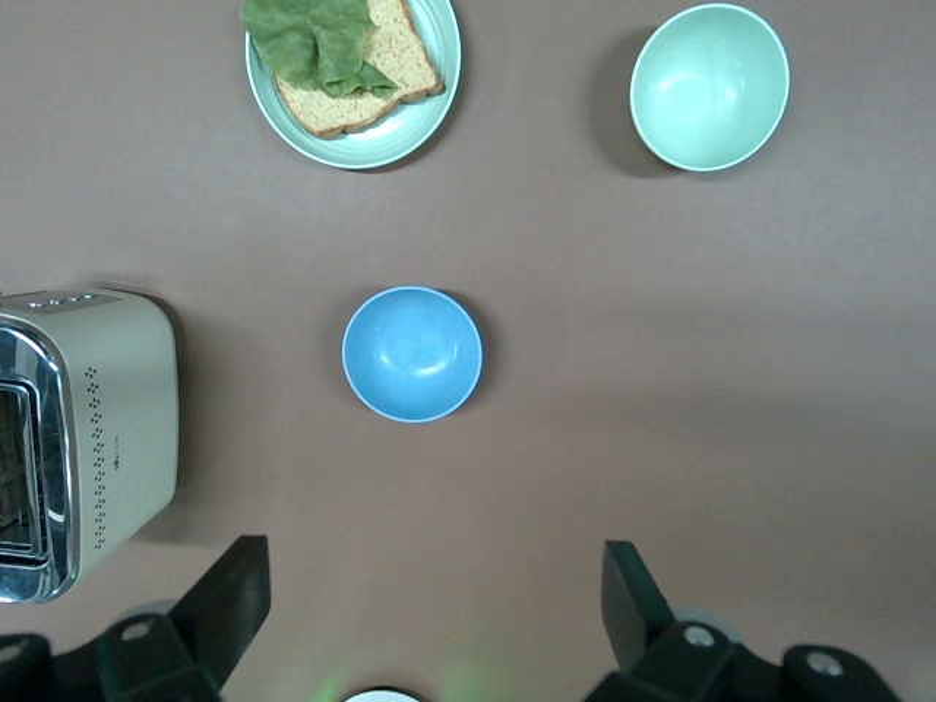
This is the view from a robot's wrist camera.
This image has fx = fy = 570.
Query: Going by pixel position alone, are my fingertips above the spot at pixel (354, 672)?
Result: Yes.
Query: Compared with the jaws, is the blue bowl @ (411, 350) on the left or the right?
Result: Should be left.
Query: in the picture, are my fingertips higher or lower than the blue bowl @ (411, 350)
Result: In the picture, the fingertips appear lower than the blue bowl @ (411, 350).
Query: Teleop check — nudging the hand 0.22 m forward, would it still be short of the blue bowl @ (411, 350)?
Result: yes
